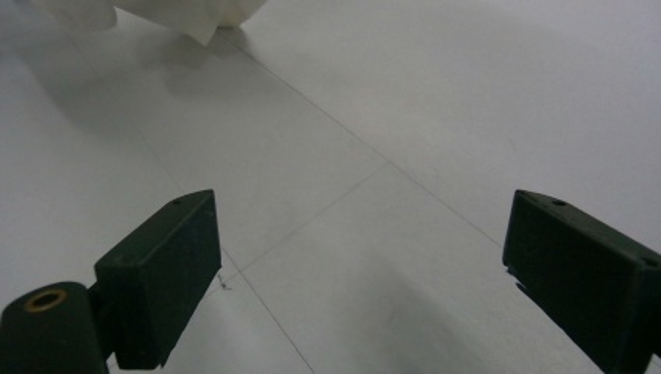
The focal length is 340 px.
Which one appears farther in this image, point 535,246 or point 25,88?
point 25,88

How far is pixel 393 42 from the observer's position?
24.7cm

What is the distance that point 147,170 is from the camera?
18.6 cm

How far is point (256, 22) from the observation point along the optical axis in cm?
27.3

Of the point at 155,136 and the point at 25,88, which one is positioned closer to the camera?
the point at 155,136

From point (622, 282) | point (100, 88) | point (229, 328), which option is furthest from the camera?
point (100, 88)

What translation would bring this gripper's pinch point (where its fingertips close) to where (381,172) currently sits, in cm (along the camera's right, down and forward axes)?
(1.8, -1.4, 6.5)

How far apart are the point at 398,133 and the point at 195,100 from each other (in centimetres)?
13.1

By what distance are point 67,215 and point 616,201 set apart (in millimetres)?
269

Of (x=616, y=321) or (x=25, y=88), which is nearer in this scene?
(x=616, y=321)

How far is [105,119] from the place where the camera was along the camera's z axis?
21.2 centimetres

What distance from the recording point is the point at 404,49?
24.2 cm

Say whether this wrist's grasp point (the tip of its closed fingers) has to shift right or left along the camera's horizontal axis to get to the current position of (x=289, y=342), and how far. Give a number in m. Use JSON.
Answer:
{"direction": "left", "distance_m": 0.024}

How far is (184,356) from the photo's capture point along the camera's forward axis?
0.129 m

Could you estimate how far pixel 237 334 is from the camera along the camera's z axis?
0.133m

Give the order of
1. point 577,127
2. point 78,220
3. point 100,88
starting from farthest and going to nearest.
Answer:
point 100,88
point 577,127
point 78,220

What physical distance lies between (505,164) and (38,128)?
277 millimetres

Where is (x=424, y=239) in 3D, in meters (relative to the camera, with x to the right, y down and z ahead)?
(0.043, 0.024, 0.153)

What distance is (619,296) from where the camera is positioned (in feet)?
0.201

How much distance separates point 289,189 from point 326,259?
0.043m

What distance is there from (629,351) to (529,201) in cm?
3.5

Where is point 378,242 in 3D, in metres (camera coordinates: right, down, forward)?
(0.022, 0.025, 0.154)

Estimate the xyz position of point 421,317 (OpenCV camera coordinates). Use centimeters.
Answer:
(3.6, 5.2, 13.3)

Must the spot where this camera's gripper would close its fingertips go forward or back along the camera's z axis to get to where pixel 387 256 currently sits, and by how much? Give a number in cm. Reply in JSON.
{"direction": "forward", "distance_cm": 3.7}

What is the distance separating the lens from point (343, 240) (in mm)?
155

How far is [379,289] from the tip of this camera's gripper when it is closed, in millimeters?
48

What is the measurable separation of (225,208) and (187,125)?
0.069m
